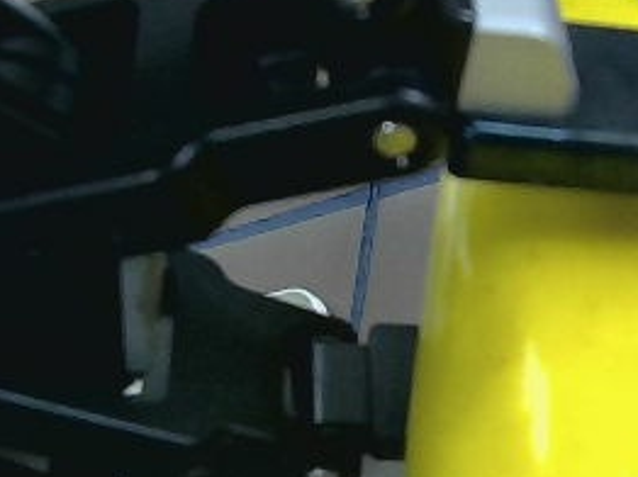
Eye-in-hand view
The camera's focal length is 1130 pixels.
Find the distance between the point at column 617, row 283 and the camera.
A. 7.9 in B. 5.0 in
B
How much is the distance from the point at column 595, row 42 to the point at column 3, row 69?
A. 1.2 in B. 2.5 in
B
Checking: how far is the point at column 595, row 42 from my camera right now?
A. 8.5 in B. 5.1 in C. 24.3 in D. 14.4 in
B
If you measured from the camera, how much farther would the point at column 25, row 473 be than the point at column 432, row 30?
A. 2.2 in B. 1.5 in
A
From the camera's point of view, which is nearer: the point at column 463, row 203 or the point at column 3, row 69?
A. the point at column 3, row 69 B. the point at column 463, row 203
A
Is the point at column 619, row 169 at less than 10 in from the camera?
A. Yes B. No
A
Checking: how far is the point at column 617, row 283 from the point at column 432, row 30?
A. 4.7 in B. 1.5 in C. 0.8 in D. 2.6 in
B
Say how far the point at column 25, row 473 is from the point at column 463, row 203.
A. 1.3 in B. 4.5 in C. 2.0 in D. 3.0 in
D
